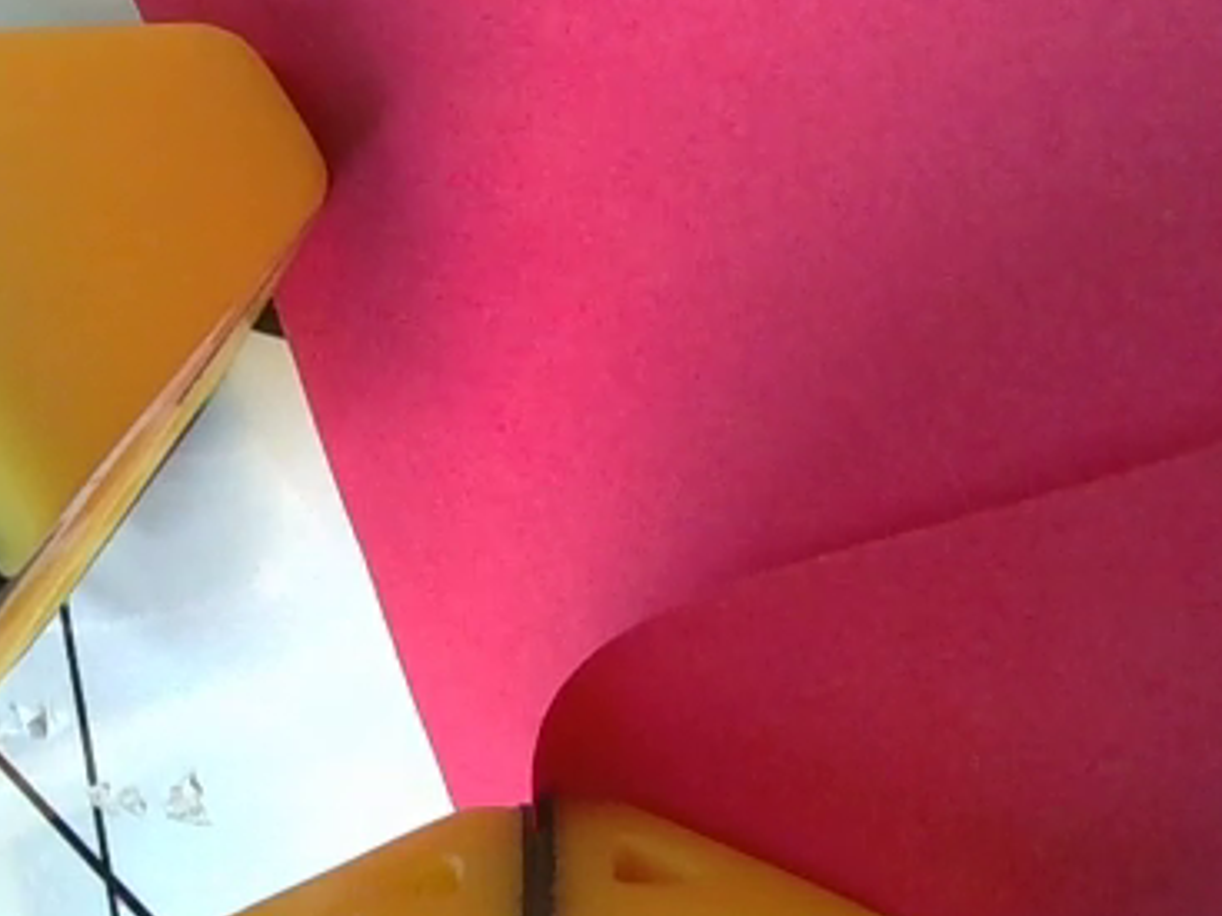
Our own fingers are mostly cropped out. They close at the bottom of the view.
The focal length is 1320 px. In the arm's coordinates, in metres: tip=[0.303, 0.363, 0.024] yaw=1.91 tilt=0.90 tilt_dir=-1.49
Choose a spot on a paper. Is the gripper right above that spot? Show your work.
Paper: pixel (847, 114)
Where the gripper would land: (650, 823)
Error right in the image ≈ 0.017 m
Error up in the image ≈ 0.053 m
Image right, in the arm's axes = (cos(yaw), sin(yaw)) = (cos(1.91), sin(1.91)) = (-0.333, 0.943)
Image up, in the arm's axes = (-sin(yaw), cos(yaw)) = (-0.943, -0.333)
Move = error right × image right + error up × image up = 0.017 × (-0.333, 0.943) + 0.053 × (-0.943, -0.333) = (-0.056, -0.002) m
New position = tip + move = (0.303, 0.363) + (-0.056, -0.002) = (0.247, 0.361) m
Length of the move = √((-0.056)² + (-0.002)²) = 0.056 m
Lined up (within 0.02 m)? 0.056 ≥ 0.02, so no
